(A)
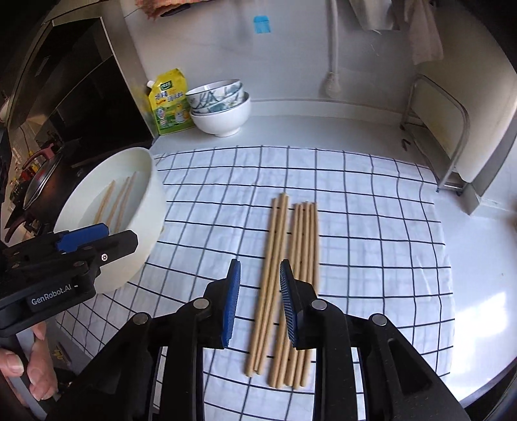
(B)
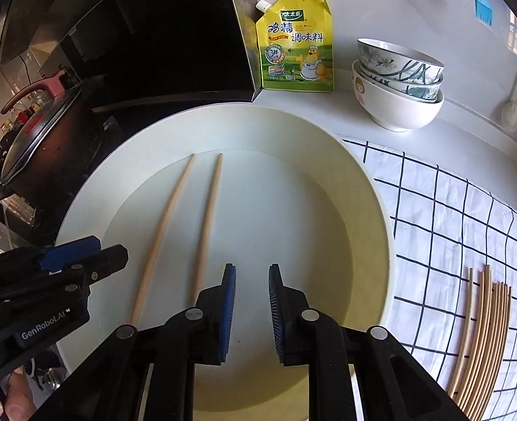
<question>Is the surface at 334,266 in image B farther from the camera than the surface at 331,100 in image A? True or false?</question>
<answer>False.</answer>
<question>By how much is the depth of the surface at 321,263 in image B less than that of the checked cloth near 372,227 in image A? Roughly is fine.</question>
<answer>8 cm.</answer>
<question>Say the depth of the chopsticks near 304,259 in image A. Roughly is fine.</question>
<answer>23 cm.</answer>
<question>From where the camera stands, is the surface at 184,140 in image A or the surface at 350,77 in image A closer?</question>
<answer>The surface at 350,77 in image A.</answer>
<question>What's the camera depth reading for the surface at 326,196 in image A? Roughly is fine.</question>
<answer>29 cm.</answer>
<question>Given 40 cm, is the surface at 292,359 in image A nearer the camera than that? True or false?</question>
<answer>True.</answer>
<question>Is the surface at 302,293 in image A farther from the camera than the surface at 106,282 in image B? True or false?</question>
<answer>False.</answer>
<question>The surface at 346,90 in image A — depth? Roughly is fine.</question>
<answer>35 cm.</answer>
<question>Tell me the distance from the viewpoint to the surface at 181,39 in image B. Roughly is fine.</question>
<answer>28 cm.</answer>
